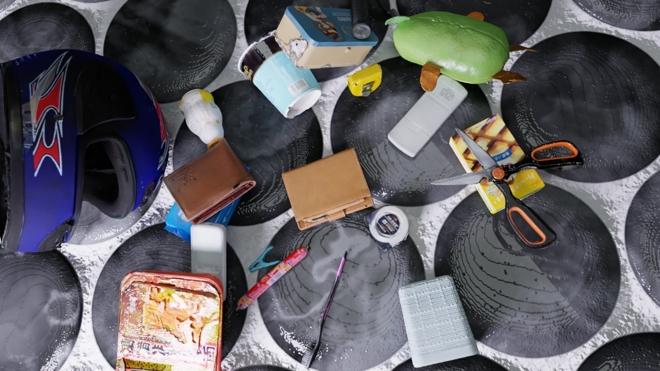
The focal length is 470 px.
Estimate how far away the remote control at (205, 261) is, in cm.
75.4
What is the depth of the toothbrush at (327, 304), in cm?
74.5
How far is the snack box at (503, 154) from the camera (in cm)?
75.7
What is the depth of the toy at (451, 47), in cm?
78.1
